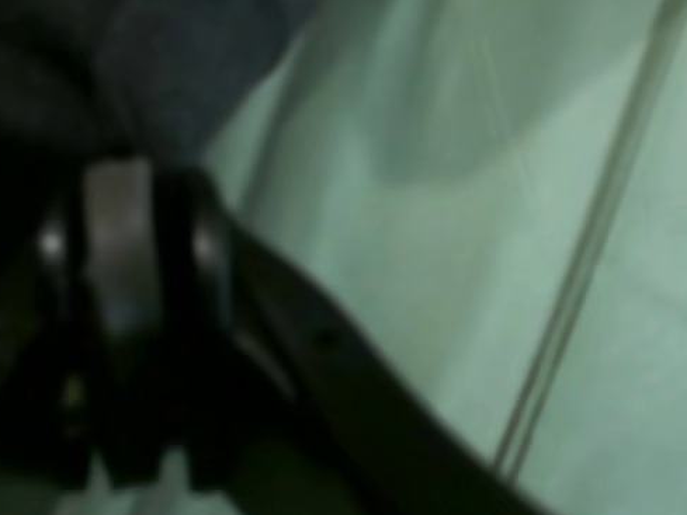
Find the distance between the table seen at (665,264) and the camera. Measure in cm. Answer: 34.1
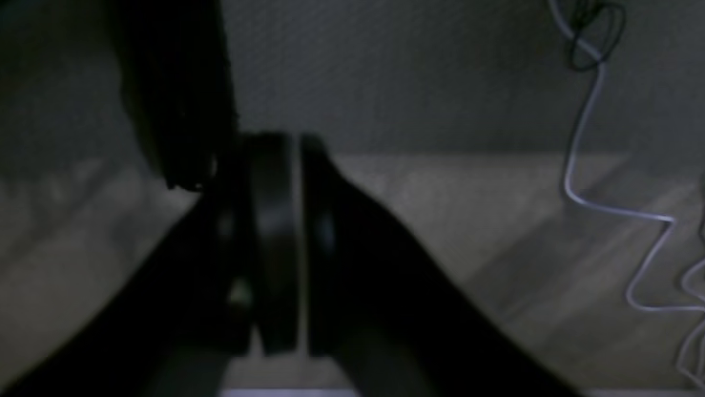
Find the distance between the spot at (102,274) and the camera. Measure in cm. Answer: 85.3
